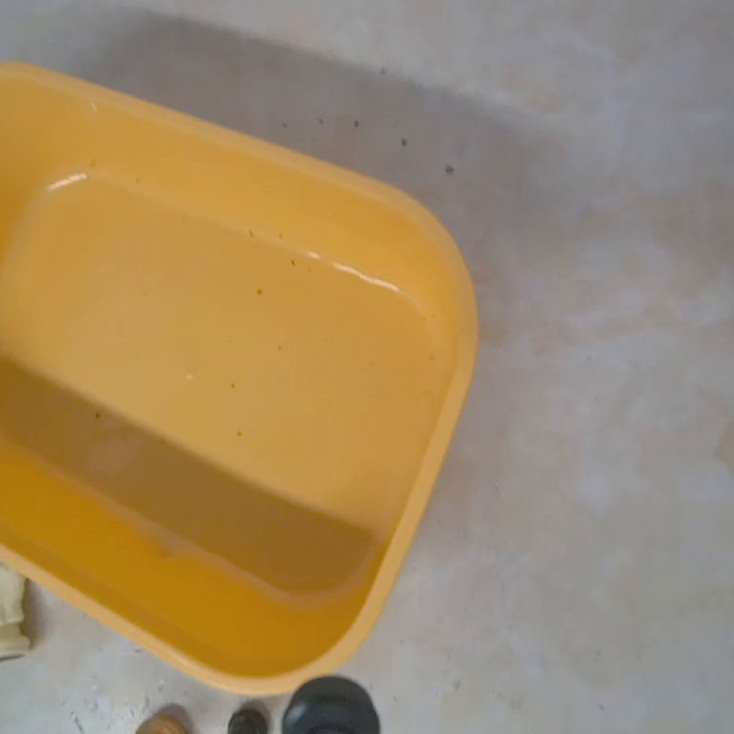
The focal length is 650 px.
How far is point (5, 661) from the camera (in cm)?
30.8
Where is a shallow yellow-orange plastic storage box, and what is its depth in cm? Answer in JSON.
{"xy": [154, 356], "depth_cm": 29.7}
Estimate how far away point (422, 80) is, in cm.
28.0
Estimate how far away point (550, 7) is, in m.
0.269
